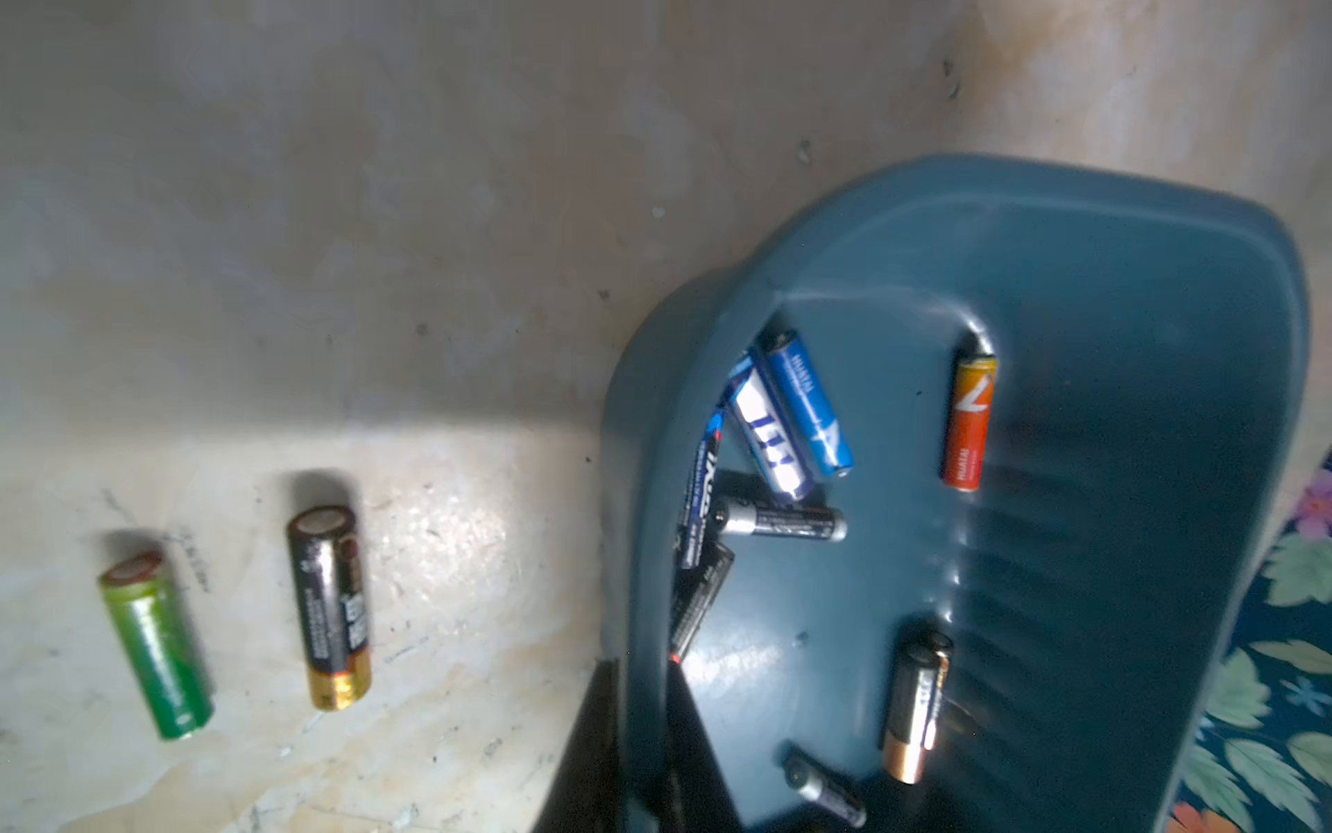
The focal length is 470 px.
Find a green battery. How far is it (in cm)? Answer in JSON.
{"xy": [136, 591], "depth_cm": 9.7}
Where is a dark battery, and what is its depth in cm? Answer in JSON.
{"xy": [321, 530], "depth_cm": 10.4}
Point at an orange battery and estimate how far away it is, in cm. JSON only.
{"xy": [973, 380], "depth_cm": 15.5}
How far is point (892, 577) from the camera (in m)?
0.18
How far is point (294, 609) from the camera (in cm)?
11.9
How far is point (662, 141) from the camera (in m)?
0.11
